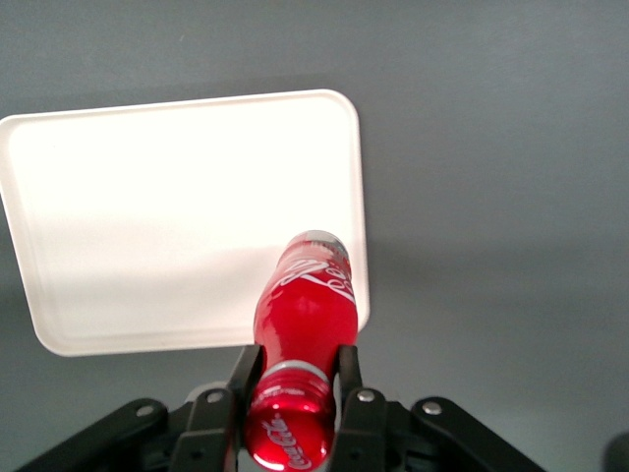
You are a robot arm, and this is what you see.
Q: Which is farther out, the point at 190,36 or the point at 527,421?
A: the point at 527,421
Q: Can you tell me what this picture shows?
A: A black robotic gripper holds a shiny red item with white lettering over a grey surface, next to a white rounded rectangular object.
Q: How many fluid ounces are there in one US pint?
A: There are 16 US fluid ounces in one US pint.
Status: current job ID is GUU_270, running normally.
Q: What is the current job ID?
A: GUU_270
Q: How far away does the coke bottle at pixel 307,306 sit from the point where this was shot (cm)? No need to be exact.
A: 17 cm
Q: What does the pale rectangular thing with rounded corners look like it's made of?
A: Probably smooth plastic
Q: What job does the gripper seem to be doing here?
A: It seems to be moving a drink bottle onto or off a white tray.
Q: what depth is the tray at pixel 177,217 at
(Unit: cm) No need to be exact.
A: 41 cm
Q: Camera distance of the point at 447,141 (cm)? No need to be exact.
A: 39 cm
